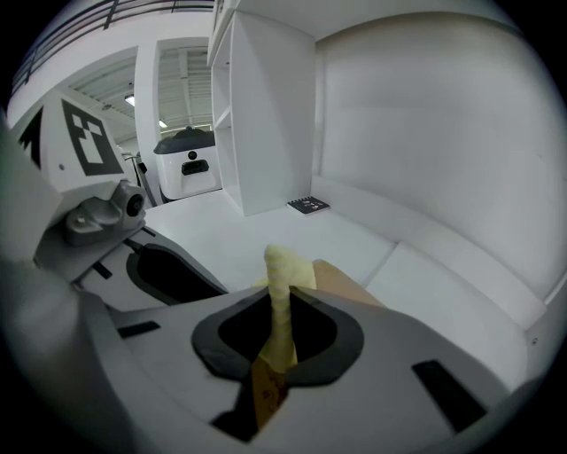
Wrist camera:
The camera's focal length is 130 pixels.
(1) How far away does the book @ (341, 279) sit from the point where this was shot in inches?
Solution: 5.0 inches
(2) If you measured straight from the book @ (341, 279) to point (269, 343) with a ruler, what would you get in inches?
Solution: 3.6 inches
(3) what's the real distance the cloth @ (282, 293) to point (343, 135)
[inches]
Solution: 15.4 inches
